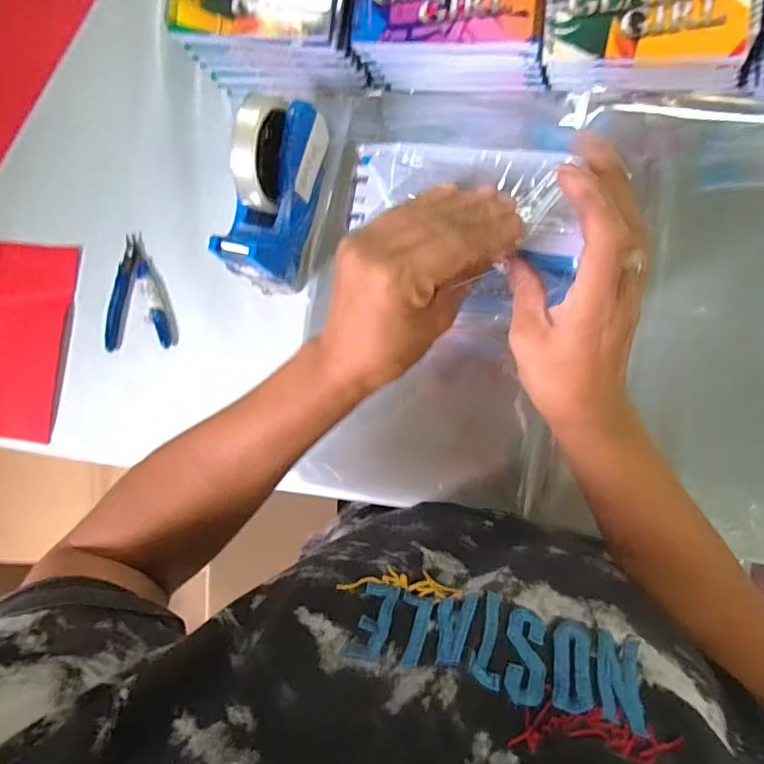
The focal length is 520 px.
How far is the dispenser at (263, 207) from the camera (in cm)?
46.5
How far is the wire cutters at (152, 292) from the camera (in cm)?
53.9
